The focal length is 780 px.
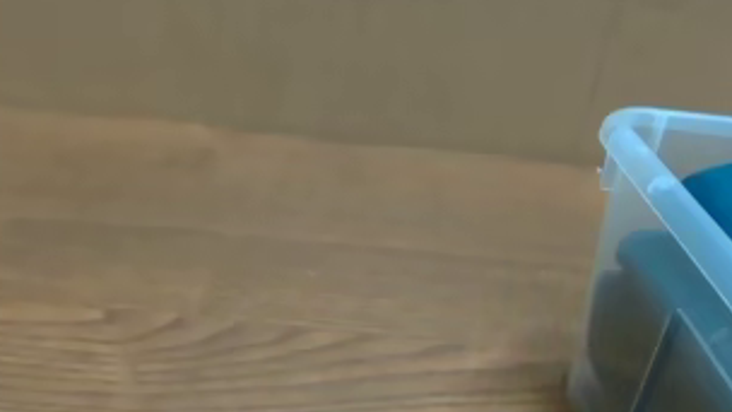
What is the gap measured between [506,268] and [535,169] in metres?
0.16

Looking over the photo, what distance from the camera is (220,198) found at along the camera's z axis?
510mm

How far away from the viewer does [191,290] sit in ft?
1.37

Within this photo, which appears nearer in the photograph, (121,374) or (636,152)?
(636,152)

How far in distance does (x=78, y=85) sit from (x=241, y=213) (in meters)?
0.20

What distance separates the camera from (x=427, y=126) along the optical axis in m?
0.64

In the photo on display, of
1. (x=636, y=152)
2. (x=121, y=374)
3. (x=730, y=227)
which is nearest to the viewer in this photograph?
(x=730, y=227)

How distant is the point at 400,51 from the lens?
60.8cm

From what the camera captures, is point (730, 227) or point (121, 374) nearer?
point (730, 227)

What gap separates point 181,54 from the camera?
597 millimetres

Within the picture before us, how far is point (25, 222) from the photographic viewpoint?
452mm

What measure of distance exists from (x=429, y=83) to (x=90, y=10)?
0.26 meters

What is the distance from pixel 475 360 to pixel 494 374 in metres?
0.01

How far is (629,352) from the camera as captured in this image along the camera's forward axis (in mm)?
317

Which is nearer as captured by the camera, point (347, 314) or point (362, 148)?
point (347, 314)

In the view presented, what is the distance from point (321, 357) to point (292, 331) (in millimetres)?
24

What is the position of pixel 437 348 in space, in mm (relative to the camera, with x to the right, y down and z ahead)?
(36, 73, 403)

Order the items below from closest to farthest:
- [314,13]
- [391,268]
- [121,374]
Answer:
[121,374] < [391,268] < [314,13]

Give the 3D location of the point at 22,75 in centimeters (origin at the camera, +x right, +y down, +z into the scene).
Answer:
(-26.7, -10.1, 59.5)

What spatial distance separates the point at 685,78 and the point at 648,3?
0.07 m

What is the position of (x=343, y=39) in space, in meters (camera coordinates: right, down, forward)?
(-0.019, -0.125, 0.601)

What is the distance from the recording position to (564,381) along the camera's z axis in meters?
0.40

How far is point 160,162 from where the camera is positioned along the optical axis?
545 millimetres
